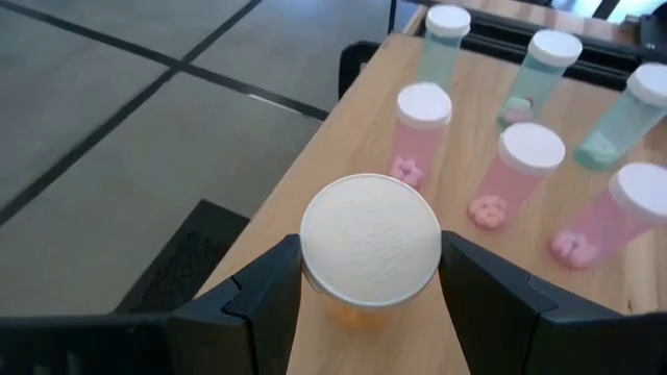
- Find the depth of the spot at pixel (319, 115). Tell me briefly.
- Roughly 158.5 cm.
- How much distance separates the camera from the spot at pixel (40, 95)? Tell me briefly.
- Depth: 167.5 cm.
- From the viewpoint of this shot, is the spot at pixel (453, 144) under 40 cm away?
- yes
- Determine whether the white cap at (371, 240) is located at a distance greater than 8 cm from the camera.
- yes
